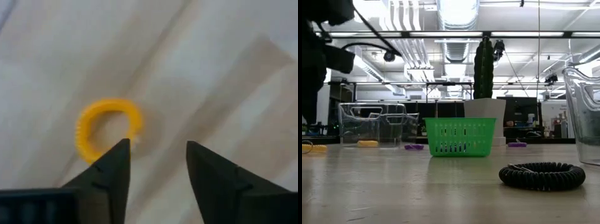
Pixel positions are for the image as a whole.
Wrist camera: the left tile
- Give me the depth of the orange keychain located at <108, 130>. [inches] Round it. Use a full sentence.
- From the viewpoint of this photo, the orange keychain located at <108, 130> is 6in away.
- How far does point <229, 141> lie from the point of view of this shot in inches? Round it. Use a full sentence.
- Seen from the camera, point <229, 141> lies at a depth of 6in.
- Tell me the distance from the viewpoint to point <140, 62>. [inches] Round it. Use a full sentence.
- Point <140, 62> lies at roughly 6in from the camera.
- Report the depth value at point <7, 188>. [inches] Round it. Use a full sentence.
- Point <7, 188> is at a depth of 7in.
